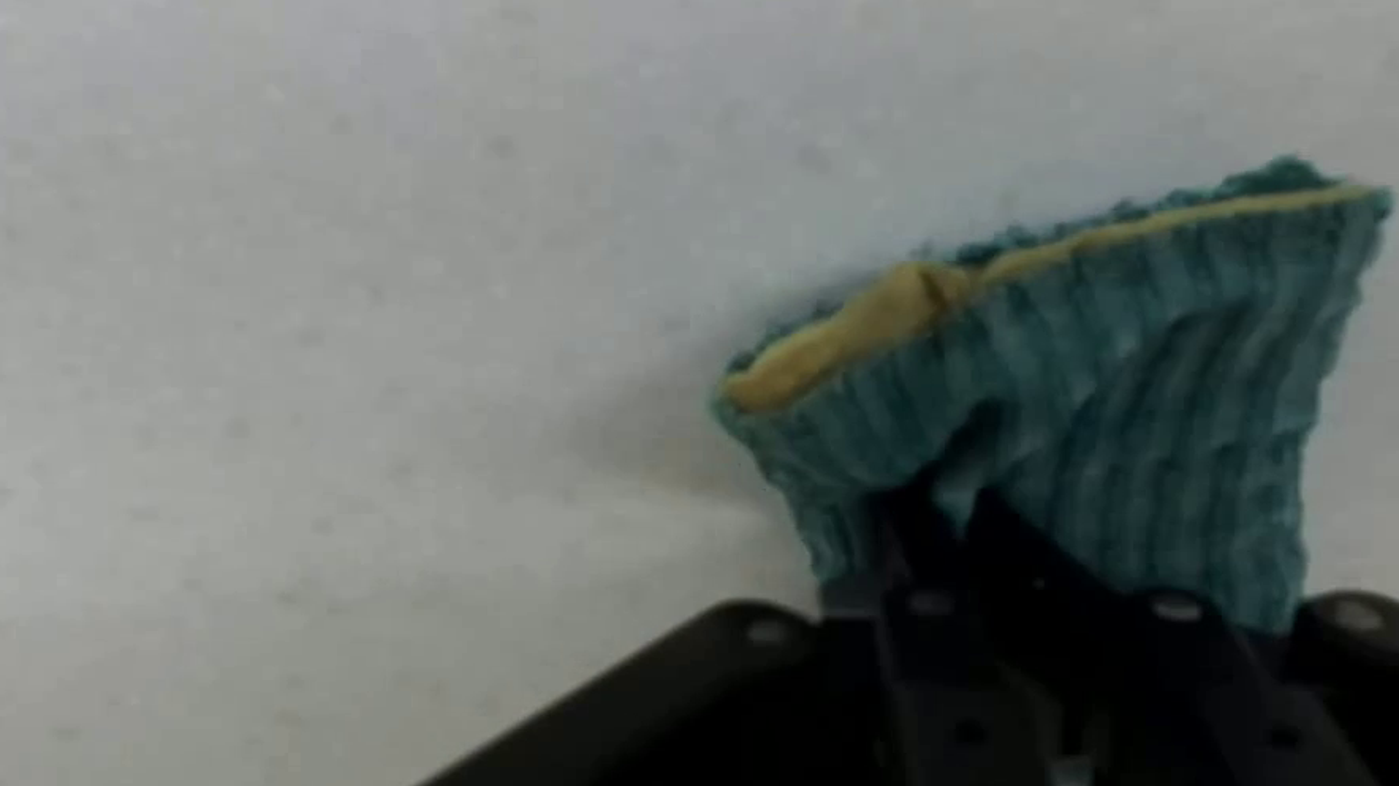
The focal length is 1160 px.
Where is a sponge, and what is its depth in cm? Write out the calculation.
Location: (1152, 410)
Edge pixels: (759, 339), (1321, 401)
Size in the image = sqrt((1321 - 759)**2 + (401 - 339)**2) = 565 px
Actual size ~ 7.1 cm
Depth = focal length * actual size / size in the image = 1160 * 7.1 / 565 = 14.6 cm
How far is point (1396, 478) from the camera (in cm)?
17.1
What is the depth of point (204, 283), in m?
0.158
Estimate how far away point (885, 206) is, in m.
0.152
